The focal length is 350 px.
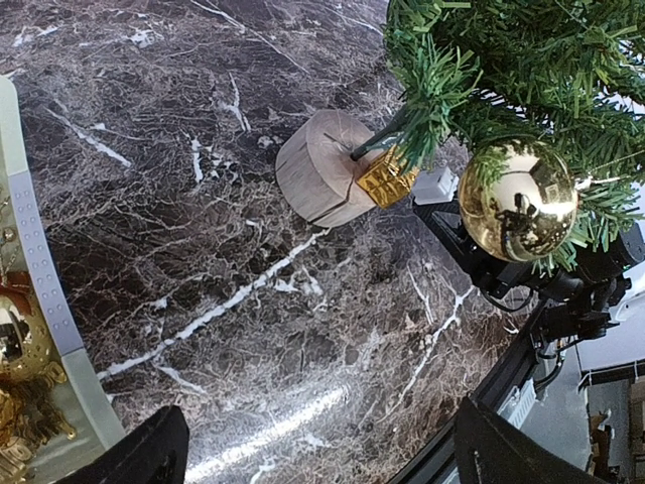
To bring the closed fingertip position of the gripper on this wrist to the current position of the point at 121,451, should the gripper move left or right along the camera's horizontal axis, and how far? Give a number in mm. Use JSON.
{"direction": "left", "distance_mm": 48}

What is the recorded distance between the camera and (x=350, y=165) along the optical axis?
278 millimetres

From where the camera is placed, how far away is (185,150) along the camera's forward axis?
0.825ft

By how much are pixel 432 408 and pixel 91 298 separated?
0.324 meters

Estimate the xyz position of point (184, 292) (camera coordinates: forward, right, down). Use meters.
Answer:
(0.219, -0.086, 0.033)

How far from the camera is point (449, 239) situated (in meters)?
0.286

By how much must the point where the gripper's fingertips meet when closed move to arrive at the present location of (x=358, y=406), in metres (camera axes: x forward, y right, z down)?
(0.175, 0.035, 0.083)

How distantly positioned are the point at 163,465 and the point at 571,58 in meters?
0.194

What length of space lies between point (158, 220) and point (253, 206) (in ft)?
0.256

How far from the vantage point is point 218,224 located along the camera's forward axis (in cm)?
25.0

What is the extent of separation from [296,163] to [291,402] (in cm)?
18.3

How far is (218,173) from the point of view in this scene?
0.860 ft

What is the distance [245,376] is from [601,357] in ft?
2.906

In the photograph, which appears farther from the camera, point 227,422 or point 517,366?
point 517,366

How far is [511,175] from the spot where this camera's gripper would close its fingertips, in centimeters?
10.1

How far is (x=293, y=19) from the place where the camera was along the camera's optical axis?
1.294ft

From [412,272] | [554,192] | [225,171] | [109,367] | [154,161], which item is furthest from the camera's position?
[412,272]

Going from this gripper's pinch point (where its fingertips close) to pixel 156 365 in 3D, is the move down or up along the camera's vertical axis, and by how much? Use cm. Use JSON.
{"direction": "down", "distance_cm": 2.3}

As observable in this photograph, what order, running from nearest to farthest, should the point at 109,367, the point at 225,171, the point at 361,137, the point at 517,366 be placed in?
the point at 109,367, the point at 225,171, the point at 361,137, the point at 517,366

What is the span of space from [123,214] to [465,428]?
0.740 ft

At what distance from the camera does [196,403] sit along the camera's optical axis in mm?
199

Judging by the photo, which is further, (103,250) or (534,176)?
(103,250)

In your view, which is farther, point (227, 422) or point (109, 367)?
point (227, 422)

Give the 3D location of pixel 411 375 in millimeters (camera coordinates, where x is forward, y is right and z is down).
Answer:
(313, 96, 129)

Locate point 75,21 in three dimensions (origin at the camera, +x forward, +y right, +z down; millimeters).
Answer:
(217, -218, -202)

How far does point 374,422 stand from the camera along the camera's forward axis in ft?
0.890

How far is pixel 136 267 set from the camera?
20.5 centimetres
